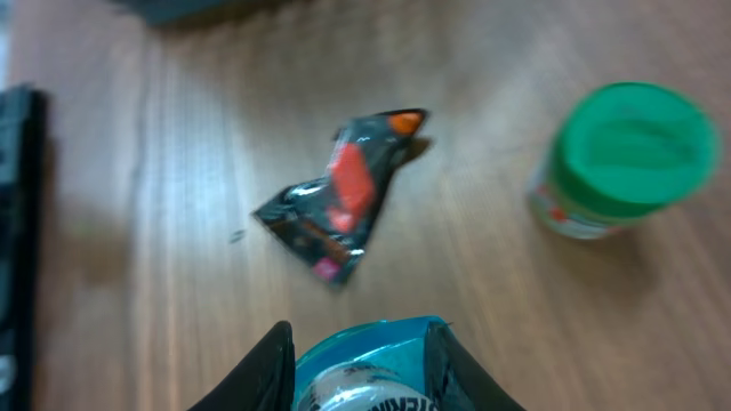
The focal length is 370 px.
1. Measure how far the spot at pixel (547, 386) and the spot at pixel (303, 256) are from each other. Report lengths in centimetres.
approximately 17.9 centimeters
2. checking depth order, the spot at pixel (367, 153) or the spot at pixel (496, 386) nearer the camera?
the spot at pixel (496, 386)
3. Figure out the depth difference between the spot at pixel (80, 210) and the closer spot at pixel (303, 256)
Report lengths in centimetres.
approximately 7.2 centimeters
4. For this image, determine the depth of the spot at pixel (547, 386). Report lengths in centimetres.
approximately 22.7 centimeters
5. Length of the straight line joining the spot at pixel (367, 153) and the spot at pixel (80, 210)? Report lengths in centimetres.
approximately 27.9 centimeters
6. How far back from the lens is the spot at pixel (525, 77)? Report lengths in centimetres.
approximately 28.9 centimeters
7. What's the camera depth reading for the spot at pixel (644, 45)? Report lengths in centimetres.
approximately 27.8 centimeters
